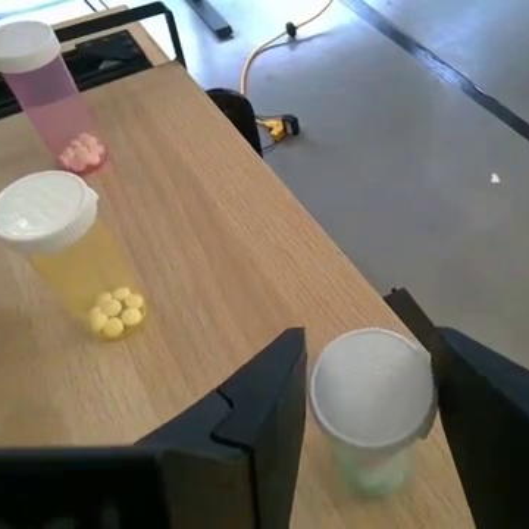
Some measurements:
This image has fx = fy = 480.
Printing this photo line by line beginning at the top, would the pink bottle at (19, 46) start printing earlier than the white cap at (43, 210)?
yes
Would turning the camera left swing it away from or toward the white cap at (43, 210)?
toward
